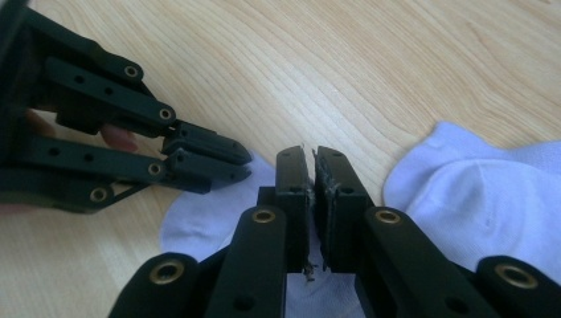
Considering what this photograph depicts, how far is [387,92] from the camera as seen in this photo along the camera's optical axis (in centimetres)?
18.1

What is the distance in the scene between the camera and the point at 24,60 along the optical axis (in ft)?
0.305

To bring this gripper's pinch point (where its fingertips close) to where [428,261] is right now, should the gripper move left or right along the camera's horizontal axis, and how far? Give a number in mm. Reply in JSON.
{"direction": "right", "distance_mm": 20}

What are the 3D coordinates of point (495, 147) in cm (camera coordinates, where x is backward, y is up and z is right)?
(-15.6, 0.7, 11.9)

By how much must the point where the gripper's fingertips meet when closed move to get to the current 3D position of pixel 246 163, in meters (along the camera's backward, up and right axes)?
(-0.037, 0.006, -0.026)

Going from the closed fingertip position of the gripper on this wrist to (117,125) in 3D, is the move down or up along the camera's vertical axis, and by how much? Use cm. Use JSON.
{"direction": "up", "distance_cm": 2.3}

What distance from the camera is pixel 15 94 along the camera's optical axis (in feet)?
0.291

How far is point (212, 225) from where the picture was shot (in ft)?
0.486

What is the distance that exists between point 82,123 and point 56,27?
41 mm

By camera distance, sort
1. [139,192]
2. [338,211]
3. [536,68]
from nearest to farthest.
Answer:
[338,211], [139,192], [536,68]

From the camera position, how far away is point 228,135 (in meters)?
0.174

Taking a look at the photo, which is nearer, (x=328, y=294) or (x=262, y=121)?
(x=328, y=294)

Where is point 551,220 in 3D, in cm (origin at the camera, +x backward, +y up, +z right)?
(-13.0, -2.8, 12.3)

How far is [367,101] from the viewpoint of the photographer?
0.586 feet

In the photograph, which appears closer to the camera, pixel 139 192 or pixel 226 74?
pixel 139 192

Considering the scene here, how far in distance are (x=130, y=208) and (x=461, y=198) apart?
0.562ft

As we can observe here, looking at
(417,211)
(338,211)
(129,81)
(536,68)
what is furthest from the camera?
(536,68)

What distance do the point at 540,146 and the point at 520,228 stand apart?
4.8cm

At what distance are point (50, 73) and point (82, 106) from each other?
0.017m

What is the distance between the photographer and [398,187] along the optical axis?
15.2 cm

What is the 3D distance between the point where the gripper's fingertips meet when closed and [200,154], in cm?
5.1

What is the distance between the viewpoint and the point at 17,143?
0.295ft

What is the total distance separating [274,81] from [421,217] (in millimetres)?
117

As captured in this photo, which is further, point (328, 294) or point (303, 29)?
point (303, 29)

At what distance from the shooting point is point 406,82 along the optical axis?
0.183 m

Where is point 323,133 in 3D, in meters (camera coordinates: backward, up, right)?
(-0.172, 0.016, 0.026)

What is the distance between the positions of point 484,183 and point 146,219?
0.565ft
